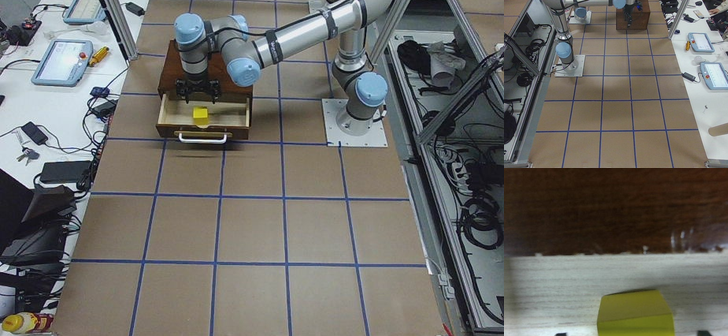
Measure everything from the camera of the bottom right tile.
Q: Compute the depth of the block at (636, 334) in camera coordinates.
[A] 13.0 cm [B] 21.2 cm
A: [A]
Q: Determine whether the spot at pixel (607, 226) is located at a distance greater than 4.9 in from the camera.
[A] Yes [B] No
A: [B]
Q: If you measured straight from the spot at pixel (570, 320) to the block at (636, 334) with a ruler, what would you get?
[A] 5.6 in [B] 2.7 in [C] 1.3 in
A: [B]
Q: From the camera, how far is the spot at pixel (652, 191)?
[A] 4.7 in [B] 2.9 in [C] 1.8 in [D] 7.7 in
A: [B]
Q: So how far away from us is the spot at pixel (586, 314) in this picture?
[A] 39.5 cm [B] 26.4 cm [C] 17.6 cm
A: [C]
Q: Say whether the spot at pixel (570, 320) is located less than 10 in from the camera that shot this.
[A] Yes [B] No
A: [A]
